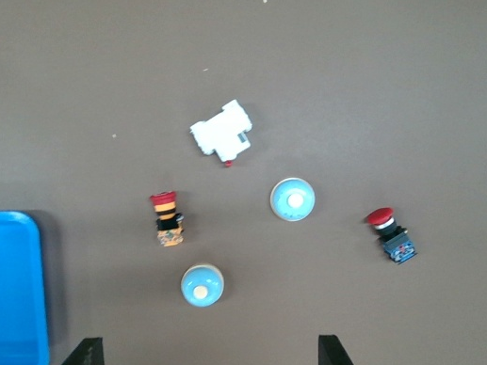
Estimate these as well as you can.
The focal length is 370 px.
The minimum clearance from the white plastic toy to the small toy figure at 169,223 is 7.2 cm.
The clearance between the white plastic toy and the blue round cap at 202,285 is 14.8 cm.
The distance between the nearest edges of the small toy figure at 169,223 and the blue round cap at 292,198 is 13.0 cm.
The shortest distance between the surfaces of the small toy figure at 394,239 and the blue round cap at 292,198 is 8.1 cm.
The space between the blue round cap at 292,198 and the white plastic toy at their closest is 6.6 cm.
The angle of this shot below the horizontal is 88 degrees.
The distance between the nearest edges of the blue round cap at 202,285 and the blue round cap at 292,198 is 11.8 cm.
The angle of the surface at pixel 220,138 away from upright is 89 degrees.
